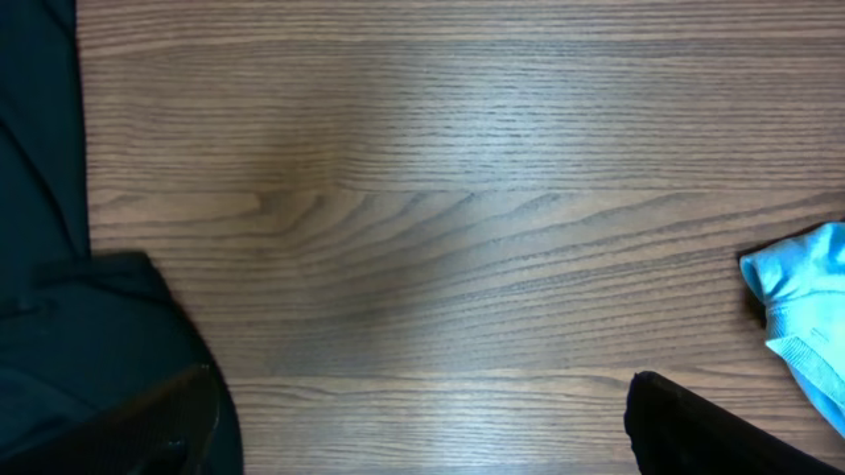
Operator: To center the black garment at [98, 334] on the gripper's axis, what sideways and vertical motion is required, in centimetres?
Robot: left 20.2, down 9.8
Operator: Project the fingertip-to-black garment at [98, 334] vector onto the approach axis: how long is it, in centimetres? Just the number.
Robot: 13.9
